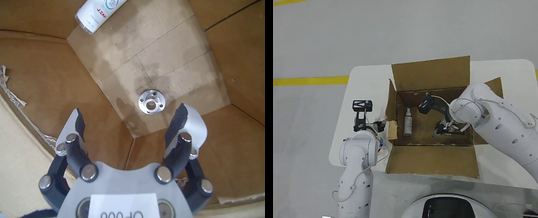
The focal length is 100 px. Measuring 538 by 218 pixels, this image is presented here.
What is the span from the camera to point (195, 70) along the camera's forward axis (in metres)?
0.170

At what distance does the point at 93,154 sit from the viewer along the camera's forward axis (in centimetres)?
15.7

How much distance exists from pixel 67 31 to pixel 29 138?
207 mm

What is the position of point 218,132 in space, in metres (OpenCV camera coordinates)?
(0.146, 0.041, 0.147)

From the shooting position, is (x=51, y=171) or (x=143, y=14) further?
(x=143, y=14)

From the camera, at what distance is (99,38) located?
7.60 inches

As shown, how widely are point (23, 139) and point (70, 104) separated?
7.1 centimetres

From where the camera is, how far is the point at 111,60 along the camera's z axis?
0.207 m

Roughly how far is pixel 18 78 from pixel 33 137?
73 mm

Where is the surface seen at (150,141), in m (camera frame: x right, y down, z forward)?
(0.054, 0.081, 0.228)

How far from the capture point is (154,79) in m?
0.200

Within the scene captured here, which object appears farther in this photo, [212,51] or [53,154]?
[212,51]

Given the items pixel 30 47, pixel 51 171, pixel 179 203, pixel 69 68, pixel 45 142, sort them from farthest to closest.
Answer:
pixel 69 68 > pixel 30 47 > pixel 45 142 > pixel 51 171 > pixel 179 203

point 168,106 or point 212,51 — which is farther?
point 168,106

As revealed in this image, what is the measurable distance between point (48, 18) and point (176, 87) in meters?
0.243

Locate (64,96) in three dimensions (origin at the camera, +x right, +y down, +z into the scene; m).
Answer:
(-0.098, -0.017, 0.154)

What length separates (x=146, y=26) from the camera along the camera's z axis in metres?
0.165

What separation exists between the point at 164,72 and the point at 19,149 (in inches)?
9.40

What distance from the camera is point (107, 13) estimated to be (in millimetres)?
150

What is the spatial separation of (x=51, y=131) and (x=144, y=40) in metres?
0.204

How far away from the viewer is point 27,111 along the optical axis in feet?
0.354

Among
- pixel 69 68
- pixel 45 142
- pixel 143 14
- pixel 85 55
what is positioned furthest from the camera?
pixel 85 55

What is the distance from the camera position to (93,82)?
23.1 centimetres
